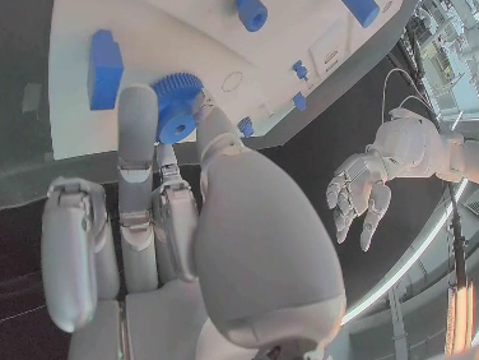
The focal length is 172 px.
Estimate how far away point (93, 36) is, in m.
0.060
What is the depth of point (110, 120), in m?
0.114
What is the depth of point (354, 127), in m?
0.587
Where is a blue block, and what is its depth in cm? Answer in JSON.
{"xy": [107, 70], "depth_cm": 5.5}
